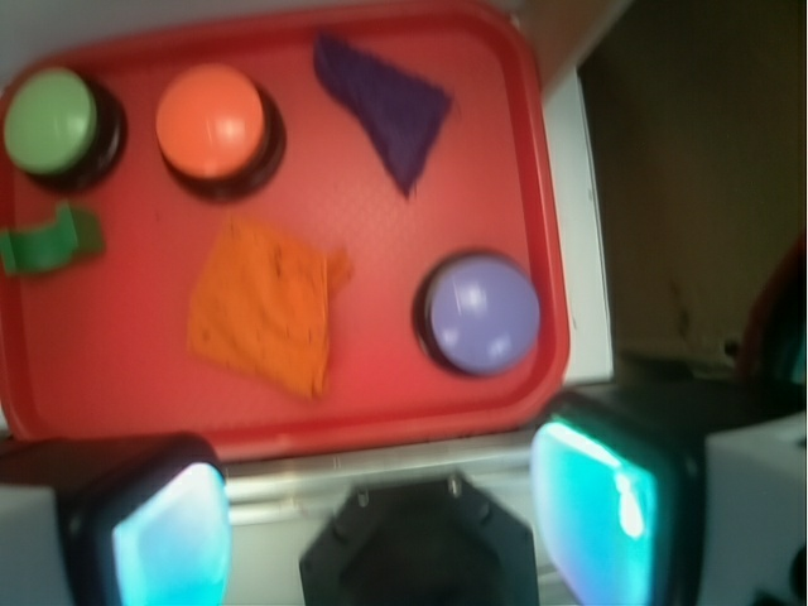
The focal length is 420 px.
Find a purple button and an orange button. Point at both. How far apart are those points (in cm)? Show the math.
Purple button: at (480, 313), depth ≈ 26.2 cm
Orange button: at (210, 121), depth ≈ 24.9 cm
Gap across the image ≈ 20.5 cm
Depth gap = 26.2 - 24.9 = 1.3 cm
Distance = √(gap across the image² + depth gap²) = √(20.5² + 1.3²) = 20.5 cm
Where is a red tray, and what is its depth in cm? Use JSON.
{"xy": [378, 417], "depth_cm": 28.4}
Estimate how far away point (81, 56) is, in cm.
26.6
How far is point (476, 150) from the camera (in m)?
0.292
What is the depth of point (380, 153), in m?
0.284
